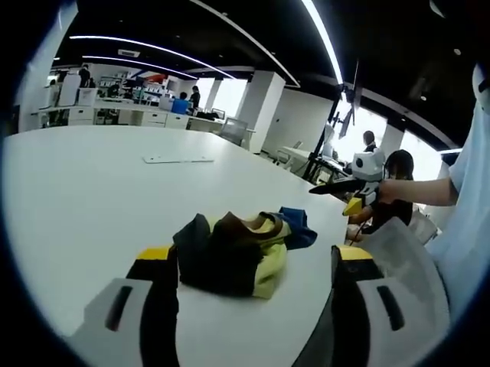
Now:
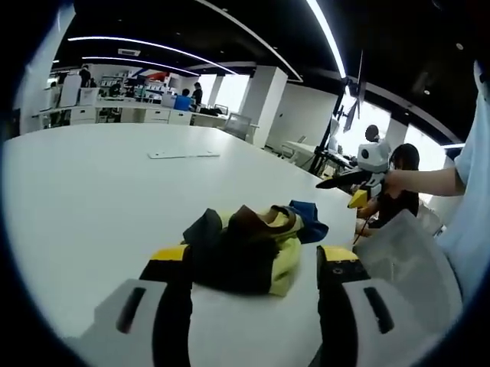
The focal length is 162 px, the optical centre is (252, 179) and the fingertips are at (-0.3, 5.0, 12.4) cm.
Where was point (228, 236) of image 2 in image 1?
[213, 241]
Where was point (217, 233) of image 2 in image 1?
[205, 237]
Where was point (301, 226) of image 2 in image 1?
[288, 233]
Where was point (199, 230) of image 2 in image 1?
[188, 234]
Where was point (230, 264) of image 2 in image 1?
[217, 267]
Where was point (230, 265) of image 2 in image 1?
[216, 268]
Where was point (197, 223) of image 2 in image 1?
[187, 228]
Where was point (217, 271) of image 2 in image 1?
[204, 273]
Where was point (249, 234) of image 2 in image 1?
[234, 239]
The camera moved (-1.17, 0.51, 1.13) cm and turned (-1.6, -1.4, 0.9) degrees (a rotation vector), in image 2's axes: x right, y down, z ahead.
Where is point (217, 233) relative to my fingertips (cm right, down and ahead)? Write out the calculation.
In image 1: (205, 237)
Lens distortion: small
Without the rotation = (205, 237) rotated by (1.6, 1.4, -0.9) degrees = (211, 232)
Shift in x = 211 - 217 = -6 px, too small to triangulate
Estimated depth ≈ 20.0 cm
Right of the camera ≈ -4.6 cm
Down from the camera ≈ 7.2 cm
From the fingertips = (right, down, depth) - fingertips = (-4.6, 7.2, 20.0) - (-0.3, 5.0, 12.4) = (-4.3, 2.2, 7.6) cm
Would closing now pinch that exact spot? no
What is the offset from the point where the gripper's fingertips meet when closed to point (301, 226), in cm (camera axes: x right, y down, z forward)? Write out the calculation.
In image 1: (288, 233)
Lens distortion: small
Without the rotation = (288, 233) rotated by (1.6, 1.4, -0.9) degrees = (293, 228)
Shift in x = 293 - 301 = -8 px, too small to triangulate
Estimated depth ≈ 28.6 cm
Right of the camera ≈ 9.2 cm
Down from the camera ≈ 9.0 cm
From the fingertips = (right, down, depth) - fingertips = (9.2, 9.0, 28.6) - (-0.3, 5.0, 12.4) = (9.5, 4.0, 16.2) cm
Would closing now pinch that exact spot? no
